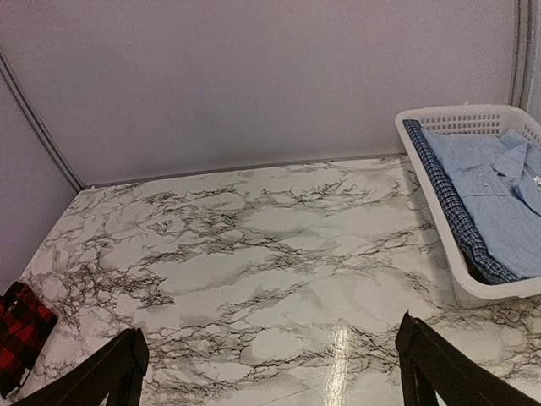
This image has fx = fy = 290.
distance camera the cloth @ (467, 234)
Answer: Somewhere near 10.1 inches.
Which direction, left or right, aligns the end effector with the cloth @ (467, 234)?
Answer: From what I can see, right.
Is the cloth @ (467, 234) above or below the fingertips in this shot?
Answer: In the shot, the cloth @ (467, 234) is above the fingertips.
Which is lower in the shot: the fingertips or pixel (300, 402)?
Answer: In the shot, pixel (300, 402) appears lower than the fingertips.
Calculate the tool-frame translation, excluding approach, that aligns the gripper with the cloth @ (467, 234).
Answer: The gripper should go 8.5 inches right and 2.3 inches down.
